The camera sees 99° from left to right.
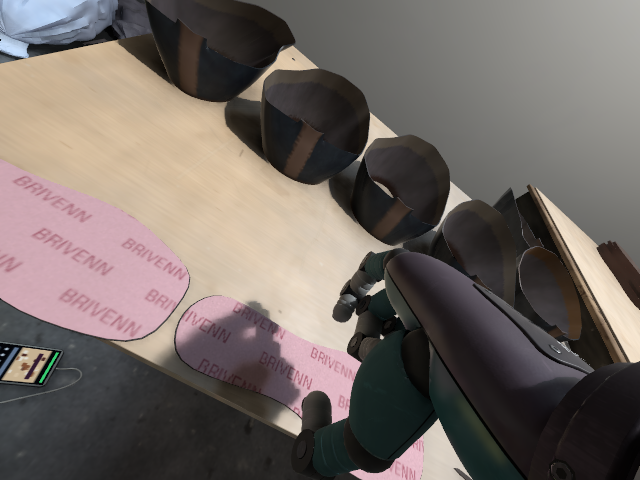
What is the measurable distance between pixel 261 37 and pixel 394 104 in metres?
0.977

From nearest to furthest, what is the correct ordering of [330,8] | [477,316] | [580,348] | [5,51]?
1. [477,316]
2. [580,348]
3. [5,51]
4. [330,8]

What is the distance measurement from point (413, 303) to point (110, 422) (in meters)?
0.721

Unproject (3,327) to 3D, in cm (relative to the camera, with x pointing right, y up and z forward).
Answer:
(-62.1, -17.2, 53.3)

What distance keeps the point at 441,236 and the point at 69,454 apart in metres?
0.749

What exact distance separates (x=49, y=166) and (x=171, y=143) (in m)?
0.099

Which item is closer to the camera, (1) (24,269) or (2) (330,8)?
(1) (24,269)

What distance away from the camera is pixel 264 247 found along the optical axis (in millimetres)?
272

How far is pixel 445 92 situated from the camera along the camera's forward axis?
1128 mm

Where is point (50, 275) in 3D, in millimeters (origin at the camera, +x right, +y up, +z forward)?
(-168, -22, 170)

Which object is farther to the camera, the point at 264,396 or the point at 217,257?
the point at 217,257

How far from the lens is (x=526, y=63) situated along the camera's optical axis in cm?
100.0

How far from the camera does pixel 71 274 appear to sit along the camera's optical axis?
0.577ft

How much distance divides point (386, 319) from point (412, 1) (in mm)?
1244

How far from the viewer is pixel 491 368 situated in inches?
2.68

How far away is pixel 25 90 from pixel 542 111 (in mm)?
1465

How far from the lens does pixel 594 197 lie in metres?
1.231

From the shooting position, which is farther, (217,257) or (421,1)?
(421,1)

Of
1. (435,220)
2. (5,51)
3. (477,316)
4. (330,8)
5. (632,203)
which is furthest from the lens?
(632,203)

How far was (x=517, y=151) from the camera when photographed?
1.196m

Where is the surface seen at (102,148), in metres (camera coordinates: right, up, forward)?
(-0.187, 0.079, 0.234)

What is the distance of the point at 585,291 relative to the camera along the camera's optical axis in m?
0.571

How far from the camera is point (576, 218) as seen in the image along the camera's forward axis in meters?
1.314
